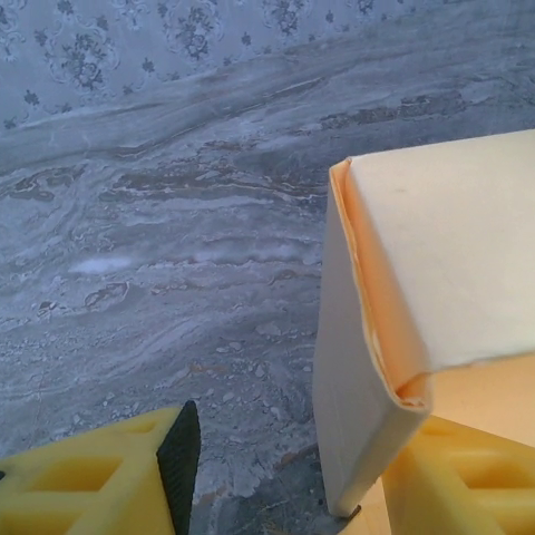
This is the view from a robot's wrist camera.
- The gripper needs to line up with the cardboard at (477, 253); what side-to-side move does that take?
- 0.028 m right
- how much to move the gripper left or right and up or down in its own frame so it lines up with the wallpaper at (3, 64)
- 0.247 m left, 0.070 m up
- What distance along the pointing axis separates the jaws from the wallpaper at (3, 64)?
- 0.348 m
